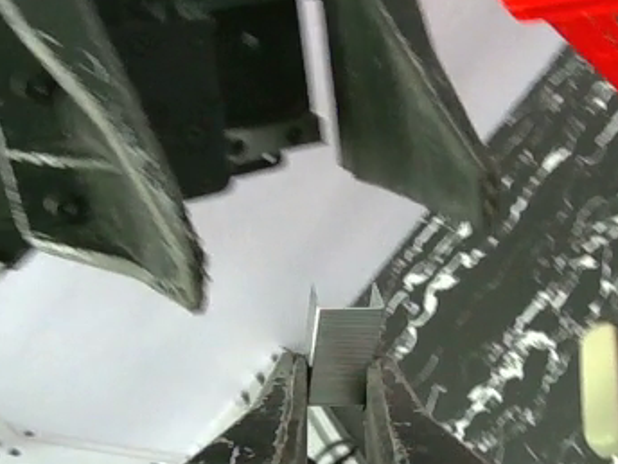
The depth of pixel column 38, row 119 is 7 inches.
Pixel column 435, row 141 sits 7 inches from the camera.
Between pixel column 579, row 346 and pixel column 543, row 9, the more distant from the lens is pixel column 579, row 346.
